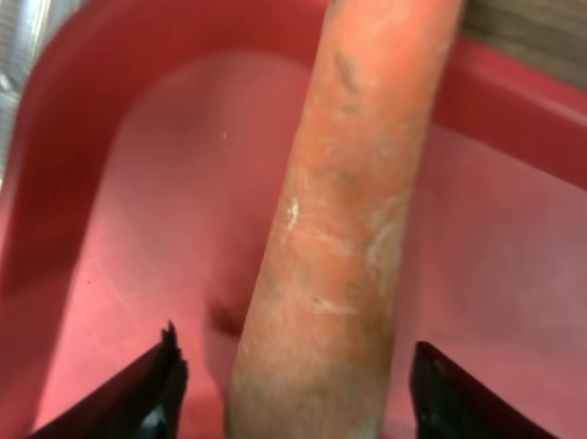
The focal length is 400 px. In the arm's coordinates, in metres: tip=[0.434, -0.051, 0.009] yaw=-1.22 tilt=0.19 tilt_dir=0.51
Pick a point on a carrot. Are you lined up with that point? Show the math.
Carrot: at (314, 353)
Where the gripper would land: (294, 362)
Error right in the picture ≈ 0.005 m
Error up in the picture ≈ 0.013 m
Picture right, in the arm's axes = (cos(yaw), sin(yaw)) = (cos(-1.22), sin(-1.22)) = (0.344, -0.939)
Picture up, in the arm's axes = (-sin(yaw), cos(yaw)) = (0.939, 0.344)
Move = error right × picture right + error up × picture up = 0.005 × (0.344, -0.939) + 0.013 × (0.939, 0.344) = (0.014, 0.000) m
Target = tip + move = (0.434, -0.051) + (0.014, 0.000) = (0.448, -0.051) m
Length of the move = √(0.014² + 0.000²) = 0.014 m
Lined up (within 0.02 m)? 0.014 < 0.02, so yes
